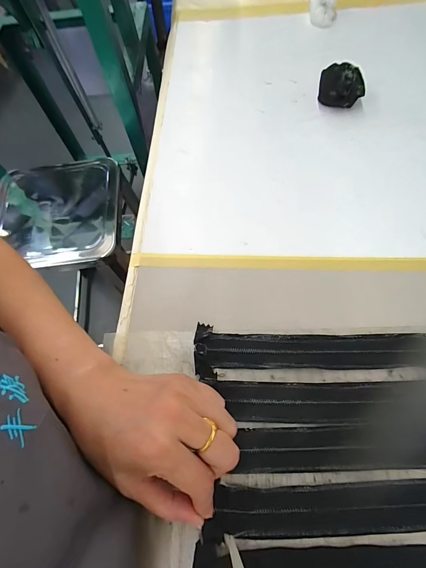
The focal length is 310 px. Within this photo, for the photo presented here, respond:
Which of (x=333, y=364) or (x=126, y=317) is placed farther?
(x=126, y=317)

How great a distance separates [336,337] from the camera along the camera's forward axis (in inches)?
10.98

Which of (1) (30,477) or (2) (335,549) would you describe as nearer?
(1) (30,477)

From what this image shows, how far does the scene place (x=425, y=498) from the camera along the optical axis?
0.224 m

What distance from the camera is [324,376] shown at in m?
0.264

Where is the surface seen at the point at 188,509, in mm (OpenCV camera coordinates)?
(-17, 152, 206)

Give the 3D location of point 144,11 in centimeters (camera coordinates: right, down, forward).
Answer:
(-18.3, -72.7, 81.3)

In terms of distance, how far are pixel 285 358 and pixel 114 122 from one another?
3.912 ft

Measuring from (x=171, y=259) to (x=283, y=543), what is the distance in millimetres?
253

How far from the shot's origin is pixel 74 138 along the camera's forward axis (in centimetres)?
120.8

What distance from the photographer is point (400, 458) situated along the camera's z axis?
23.6 centimetres

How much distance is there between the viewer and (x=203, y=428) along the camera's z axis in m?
0.195

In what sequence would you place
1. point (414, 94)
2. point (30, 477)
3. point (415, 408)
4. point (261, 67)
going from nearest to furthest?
point (30, 477)
point (415, 408)
point (414, 94)
point (261, 67)

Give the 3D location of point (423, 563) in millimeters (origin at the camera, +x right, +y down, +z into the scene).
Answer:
(143, 190, 208)

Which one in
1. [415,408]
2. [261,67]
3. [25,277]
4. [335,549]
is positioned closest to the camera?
[335,549]

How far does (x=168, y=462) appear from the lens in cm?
17.7

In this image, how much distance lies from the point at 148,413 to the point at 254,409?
10.0 centimetres

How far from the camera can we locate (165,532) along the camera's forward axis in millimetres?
221

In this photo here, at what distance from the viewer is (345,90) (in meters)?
0.386

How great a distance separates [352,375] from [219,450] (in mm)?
137

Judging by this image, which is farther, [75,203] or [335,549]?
[75,203]

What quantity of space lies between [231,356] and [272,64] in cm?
44.4

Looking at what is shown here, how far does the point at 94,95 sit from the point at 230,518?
1271 mm
